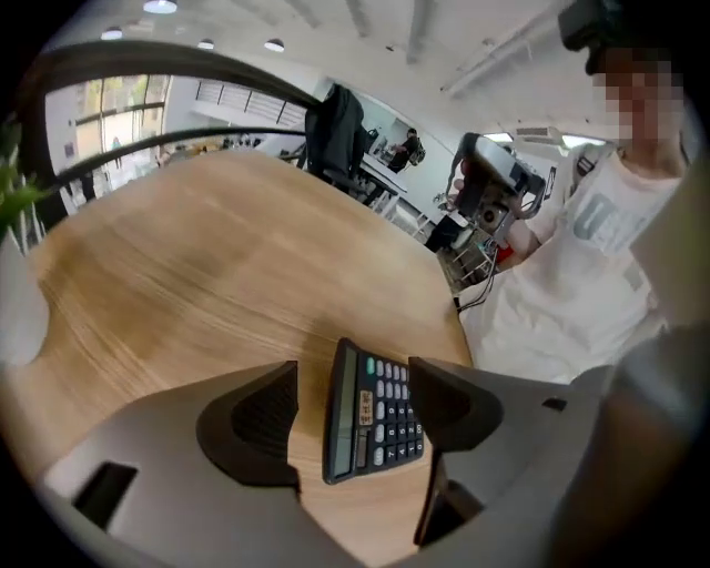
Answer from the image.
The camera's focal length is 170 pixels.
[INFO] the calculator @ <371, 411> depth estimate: 13.3 centimeters.
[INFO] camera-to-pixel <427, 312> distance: 35.3 centimeters.
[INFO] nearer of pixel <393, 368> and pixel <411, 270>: Pixel <393, 368>.
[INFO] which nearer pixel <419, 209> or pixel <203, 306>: Pixel <203, 306>.
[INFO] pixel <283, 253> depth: 24.4 centimeters.
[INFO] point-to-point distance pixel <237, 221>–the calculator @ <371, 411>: 31.6 centimeters.
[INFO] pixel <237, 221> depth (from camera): 23.4 centimeters.
